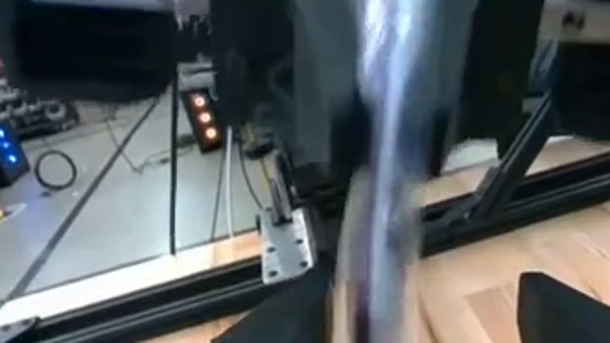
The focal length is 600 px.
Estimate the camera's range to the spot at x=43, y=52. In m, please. 0.159
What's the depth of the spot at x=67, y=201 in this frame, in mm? 4037
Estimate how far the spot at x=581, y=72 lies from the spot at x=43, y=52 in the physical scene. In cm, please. 14.1
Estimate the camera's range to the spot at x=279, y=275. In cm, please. 58.0
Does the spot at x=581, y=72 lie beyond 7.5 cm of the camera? Yes.
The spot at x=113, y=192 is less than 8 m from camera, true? Yes.
